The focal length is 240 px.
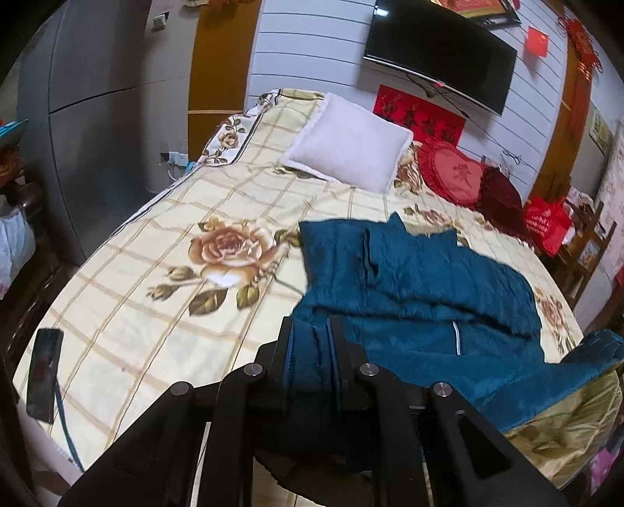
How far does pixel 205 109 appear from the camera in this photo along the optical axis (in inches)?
38.76

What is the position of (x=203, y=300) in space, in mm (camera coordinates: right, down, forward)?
(-163, 59, 331)

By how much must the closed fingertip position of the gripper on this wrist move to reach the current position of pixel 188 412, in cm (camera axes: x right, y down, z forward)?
(-3.9, 1.3, -7.2)

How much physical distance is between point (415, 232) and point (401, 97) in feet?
2.641

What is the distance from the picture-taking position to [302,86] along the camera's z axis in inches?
36.54

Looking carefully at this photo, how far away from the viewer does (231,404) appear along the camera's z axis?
60 millimetres

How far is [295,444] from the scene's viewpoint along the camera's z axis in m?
0.069

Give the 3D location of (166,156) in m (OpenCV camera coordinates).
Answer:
(-0.915, -0.657, 1.199)

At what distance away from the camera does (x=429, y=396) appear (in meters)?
0.067

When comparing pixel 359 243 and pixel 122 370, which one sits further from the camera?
pixel 359 243

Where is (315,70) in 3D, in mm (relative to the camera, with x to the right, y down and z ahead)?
(17, -903, 868)

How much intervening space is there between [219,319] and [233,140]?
74.9 centimetres

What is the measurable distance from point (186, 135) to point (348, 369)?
4.825 ft

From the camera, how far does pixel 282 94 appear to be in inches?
34.34

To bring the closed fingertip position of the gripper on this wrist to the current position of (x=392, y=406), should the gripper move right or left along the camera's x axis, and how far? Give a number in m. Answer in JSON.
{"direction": "right", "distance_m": 0.024}

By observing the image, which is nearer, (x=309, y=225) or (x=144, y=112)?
(x=309, y=225)

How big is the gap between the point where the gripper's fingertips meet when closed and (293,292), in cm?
25.0

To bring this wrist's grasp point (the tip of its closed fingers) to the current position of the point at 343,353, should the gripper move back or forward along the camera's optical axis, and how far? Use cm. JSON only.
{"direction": "back", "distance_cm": 4.0}

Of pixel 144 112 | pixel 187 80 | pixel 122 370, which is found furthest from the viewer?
pixel 144 112

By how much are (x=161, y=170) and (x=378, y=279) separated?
1.541 m

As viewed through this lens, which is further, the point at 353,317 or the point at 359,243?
the point at 359,243

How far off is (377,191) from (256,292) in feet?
2.003

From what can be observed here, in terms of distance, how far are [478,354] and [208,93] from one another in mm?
1444

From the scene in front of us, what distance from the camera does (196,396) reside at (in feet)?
0.227

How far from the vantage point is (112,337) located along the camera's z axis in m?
0.241

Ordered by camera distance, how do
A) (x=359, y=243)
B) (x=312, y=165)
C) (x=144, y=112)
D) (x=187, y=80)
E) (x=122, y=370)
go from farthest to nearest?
(x=144, y=112) → (x=187, y=80) → (x=312, y=165) → (x=359, y=243) → (x=122, y=370)

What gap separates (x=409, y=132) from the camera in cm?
84.3
